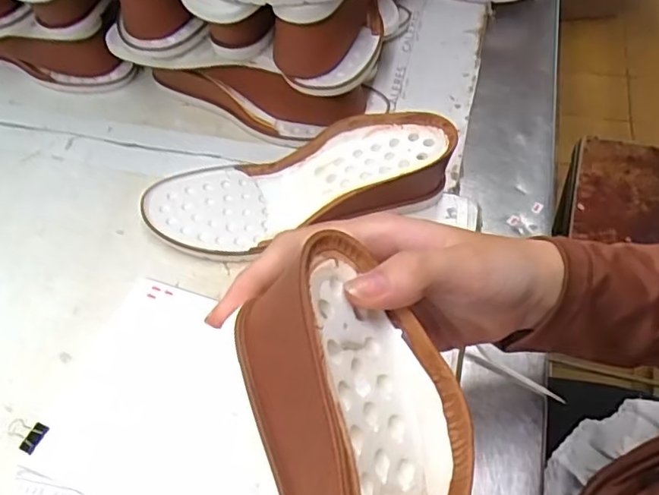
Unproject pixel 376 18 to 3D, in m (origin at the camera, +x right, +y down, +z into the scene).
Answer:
(0.041, -0.203, 0.506)

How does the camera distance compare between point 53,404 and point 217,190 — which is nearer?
point 53,404

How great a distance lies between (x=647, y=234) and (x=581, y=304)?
1.796 ft

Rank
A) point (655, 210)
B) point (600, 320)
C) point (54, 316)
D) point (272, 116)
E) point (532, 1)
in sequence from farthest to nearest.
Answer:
point (655, 210)
point (532, 1)
point (272, 116)
point (54, 316)
point (600, 320)

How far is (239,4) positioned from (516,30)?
371mm

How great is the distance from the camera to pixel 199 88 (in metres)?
0.545

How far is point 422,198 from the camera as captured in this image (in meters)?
0.468

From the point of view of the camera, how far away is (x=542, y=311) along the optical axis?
0.979ft

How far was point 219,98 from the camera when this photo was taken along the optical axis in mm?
544

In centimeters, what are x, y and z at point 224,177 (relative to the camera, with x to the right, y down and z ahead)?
(-9.2, -6.1, 49.7)

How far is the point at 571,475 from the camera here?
0.460 meters

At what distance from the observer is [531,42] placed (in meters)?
0.661

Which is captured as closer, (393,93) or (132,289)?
(132,289)

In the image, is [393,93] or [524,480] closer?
[524,480]

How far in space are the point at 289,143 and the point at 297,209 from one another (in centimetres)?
9.8

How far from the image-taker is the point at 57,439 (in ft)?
1.231

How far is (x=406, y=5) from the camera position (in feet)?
2.101

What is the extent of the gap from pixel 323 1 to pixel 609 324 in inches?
11.41

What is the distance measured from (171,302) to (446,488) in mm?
274

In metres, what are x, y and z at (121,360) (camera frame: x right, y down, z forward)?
(-0.149, 0.081, 0.408)

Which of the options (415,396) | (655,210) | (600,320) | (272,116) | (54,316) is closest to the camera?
(415,396)

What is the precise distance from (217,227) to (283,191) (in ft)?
0.202

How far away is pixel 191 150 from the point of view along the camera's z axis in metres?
0.535
